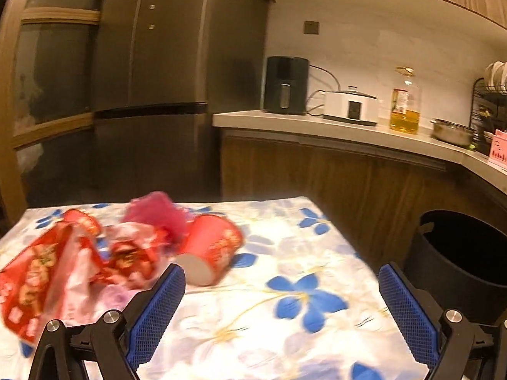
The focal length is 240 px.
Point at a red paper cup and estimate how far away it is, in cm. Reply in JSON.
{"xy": [213, 239], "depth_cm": 27.2}
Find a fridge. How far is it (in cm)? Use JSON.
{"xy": [179, 56], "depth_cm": 68.0}
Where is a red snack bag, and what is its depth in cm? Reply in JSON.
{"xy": [78, 216], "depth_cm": 27.2}
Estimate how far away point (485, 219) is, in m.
0.523
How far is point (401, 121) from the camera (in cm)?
100.3
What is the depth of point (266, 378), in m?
0.169
